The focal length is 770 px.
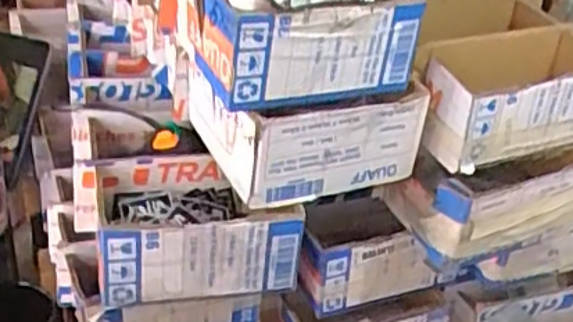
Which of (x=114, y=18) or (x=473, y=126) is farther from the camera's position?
(x=114, y=18)

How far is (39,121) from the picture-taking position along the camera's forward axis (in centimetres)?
82.7

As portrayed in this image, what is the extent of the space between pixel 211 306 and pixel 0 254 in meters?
0.276

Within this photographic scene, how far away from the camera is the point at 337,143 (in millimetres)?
590

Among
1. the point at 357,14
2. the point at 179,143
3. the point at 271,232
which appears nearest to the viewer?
the point at 357,14

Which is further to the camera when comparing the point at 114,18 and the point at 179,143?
the point at 114,18

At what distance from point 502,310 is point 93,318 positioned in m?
0.391

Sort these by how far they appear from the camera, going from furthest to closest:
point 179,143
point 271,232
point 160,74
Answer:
point 160,74 → point 179,143 → point 271,232

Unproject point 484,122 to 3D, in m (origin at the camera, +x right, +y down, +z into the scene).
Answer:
(0.158, -0.030, 0.610)

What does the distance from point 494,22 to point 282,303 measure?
0.344 m

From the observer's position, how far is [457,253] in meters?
0.653

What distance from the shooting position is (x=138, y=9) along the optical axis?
2.375 feet

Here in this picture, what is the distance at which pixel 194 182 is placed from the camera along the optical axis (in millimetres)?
659

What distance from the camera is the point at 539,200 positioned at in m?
0.653

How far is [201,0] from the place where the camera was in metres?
0.548

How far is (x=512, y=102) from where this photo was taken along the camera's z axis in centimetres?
60.7

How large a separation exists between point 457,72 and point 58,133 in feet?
1.362

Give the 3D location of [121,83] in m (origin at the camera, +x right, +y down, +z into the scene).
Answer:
(-0.159, -0.074, 0.753)

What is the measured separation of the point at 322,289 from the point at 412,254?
9.3 centimetres

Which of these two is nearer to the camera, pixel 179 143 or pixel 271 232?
pixel 271 232

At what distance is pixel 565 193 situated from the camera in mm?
663

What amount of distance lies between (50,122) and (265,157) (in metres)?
0.335

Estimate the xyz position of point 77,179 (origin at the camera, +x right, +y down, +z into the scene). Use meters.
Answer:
(-0.170, 0.015, 0.633)
